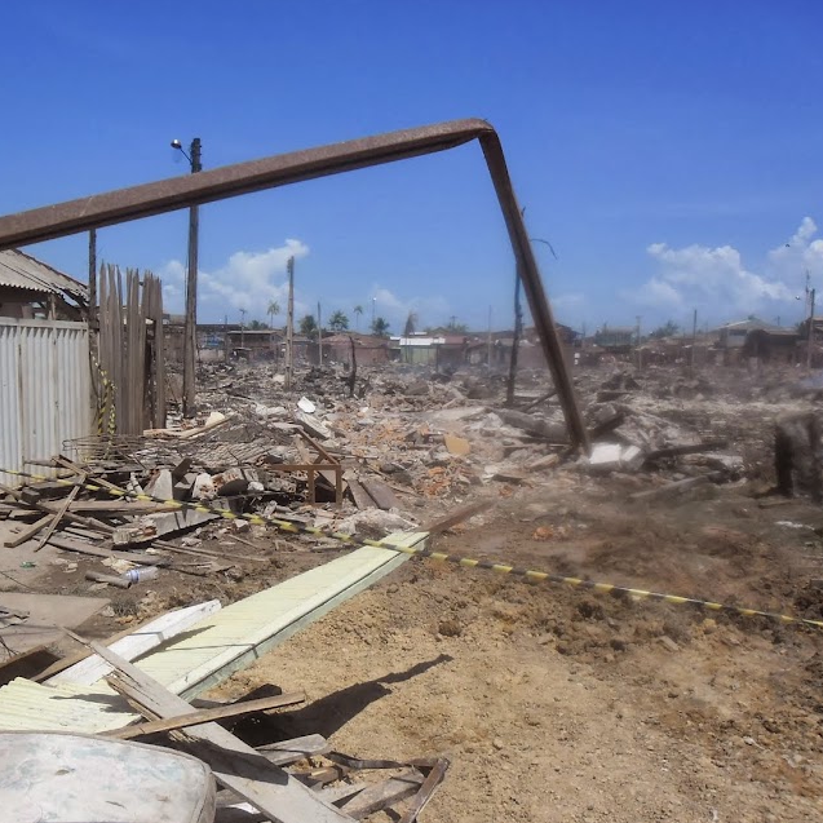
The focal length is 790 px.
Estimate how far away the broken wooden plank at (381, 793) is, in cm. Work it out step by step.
Edge pixels: (343, 813), (422, 775)
Actual size ≈ 37.6 cm
Size in pixels = √((422 - 343)² + (813 - 775)²) = 88 px
Distance from the camera = focal length × actual size / size in pixels = 790 × 37.6 / 88 = 337.5 cm
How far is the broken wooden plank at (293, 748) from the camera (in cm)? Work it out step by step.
Edge pixels: (261, 755), (326, 739)
Actual size ≈ 28.0 cm
Size in pixels = √((326 - 261)² + (755 - 739)²) = 67 px
Distance from the camera = focal length × actual size / size in pixels = 790 × 28.0 / 67 = 330.1 cm
